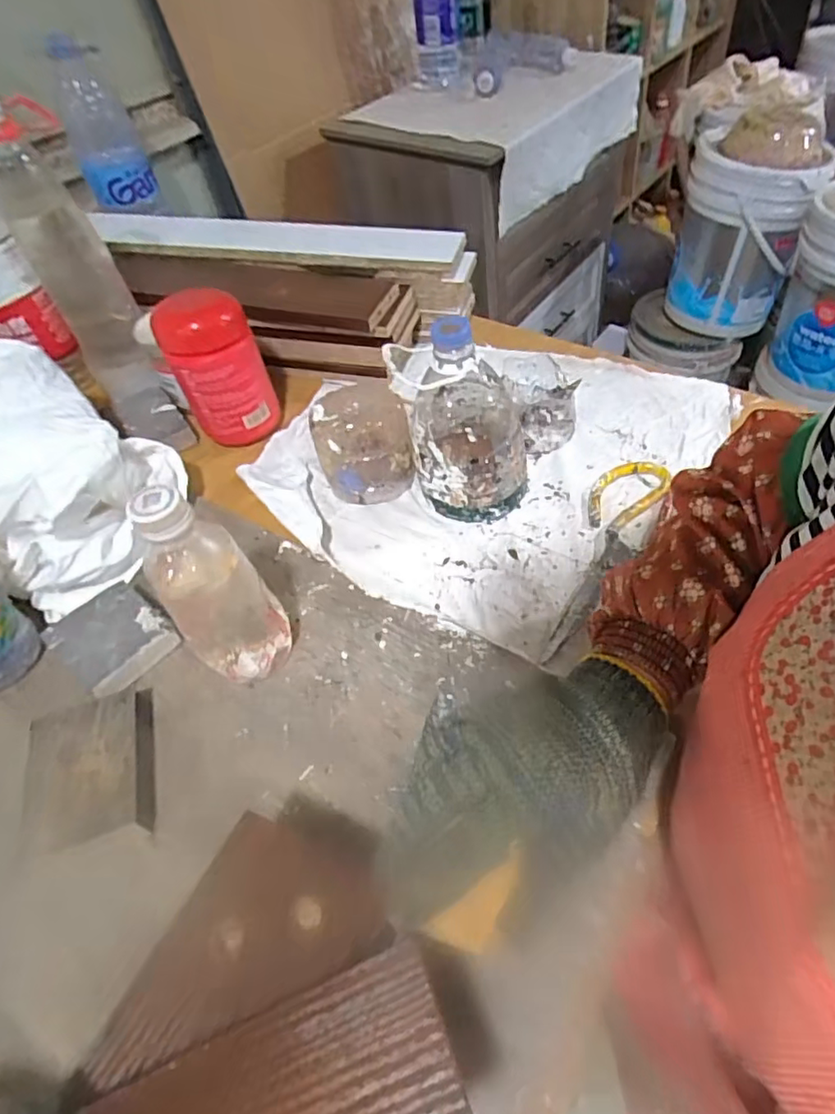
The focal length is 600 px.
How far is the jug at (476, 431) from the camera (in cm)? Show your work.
Edges: (452, 314), (486, 522)
Physical span ≈ 18.0 cm
Apparent span = √((486 - 452)² + (522 - 314)²) = 211 px
Depth = focal length · physical span / apparent span = 600 · 18.0 / 211 = 51.2 cm
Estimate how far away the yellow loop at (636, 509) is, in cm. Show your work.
Edges: (588, 522), (669, 471)
Physical span ≈ 8.8 cm
Apparent span = √((669 - 588)² + (522 - 471)²) = 96 px
Depth = focal length · physical span / apparent span = 600 · 8.8 / 96 = 55.0 cm
